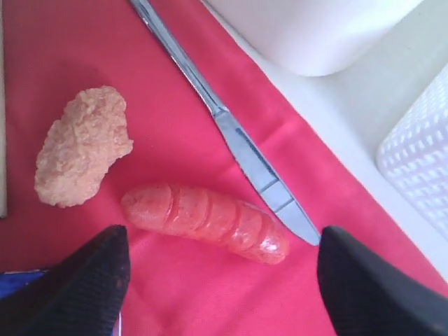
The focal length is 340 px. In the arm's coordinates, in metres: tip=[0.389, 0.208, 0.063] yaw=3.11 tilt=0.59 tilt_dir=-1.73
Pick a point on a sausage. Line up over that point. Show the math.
Sausage: at (204, 219)
Going straight down, the gripper lands at: (212, 245)
Offset right in the image ≈ -0.005 m
Offset up in the image ≈ 0.013 m
Image right, in the arm's axes = (cos(yaw), sin(yaw)) = (cos(3.11), sin(3.11)) = (-1.000, 0.032)
Image up, in the arm's axes = (-sin(yaw), cos(yaw)) = (-0.032, -1.000)
Move = offset right · image right + offset up · image up = -0.005 · (-1.000, 0.032) + 0.013 · (-0.032, -1.000) = (0.005, -0.013) m
Target = tip + move = (0.389, 0.208) + (0.005, -0.013) = (0.394, 0.195) m
Length of the move = √(0.005² + (-0.013)²) = 0.014 m
Already lined up (within 0.02 m)? 0.014 < 0.02, so yes
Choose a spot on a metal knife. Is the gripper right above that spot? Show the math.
Metal knife: at (238, 150)
Going straight down, the gripper lands at: (212, 245)
Offset right in the image ≈ 0.016 m
Offset up in the image ≈ 0.057 m
Image right, in the arm's axes = (cos(yaw), sin(yaw)) = (cos(3.11), sin(3.11)) = (-1.000, 0.032)
Image up, in the arm's axes = (-sin(yaw), cos(yaw)) = (-0.032, -1.000)
Move = offset right · image right + offset up · image up = 0.016 · (-1.000, 0.032) + 0.057 · (-0.032, -1.000) = (-0.018, -0.056) m
Target = tip + move = (0.389, 0.208) + (-0.018, -0.056) = (0.371, 0.152) m
Length of the move = √((-0.018)² + (-0.056)²) = 0.059 m
Lined up (within 0.02 m)? 0.059 ≥ 0.02, so no
